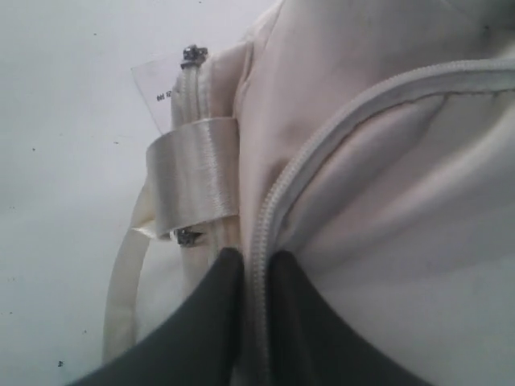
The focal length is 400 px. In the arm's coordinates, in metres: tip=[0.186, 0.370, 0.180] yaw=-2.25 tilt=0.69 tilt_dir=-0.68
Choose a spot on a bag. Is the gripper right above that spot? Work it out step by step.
Bag: pixel (346, 146)
Spot straight below the gripper: (254, 281)
Offset right in the image ≈ 0.030 m
Offset up in the image ≈ 0.045 m
Image right, in the arm's axes = (cos(yaw), sin(yaw)) = (cos(-2.25), sin(-2.25)) = (-0.628, -0.778)
Image up, in the arm's axes = (-sin(yaw), cos(yaw)) = (0.778, -0.628)
Move = offset right × image right + offset up × image up = 0.030 × (-0.628, -0.778) + 0.045 × (0.778, -0.628) = (0.016, -0.052) m
Goal = tip + move = (0.186, 0.370) + (0.016, -0.052) = (0.202, 0.318) m
Length of the move = √(0.016² + (-0.052)²) = 0.054 m
Lined up (within 0.02 m)? 0.054 ≥ 0.02, so no
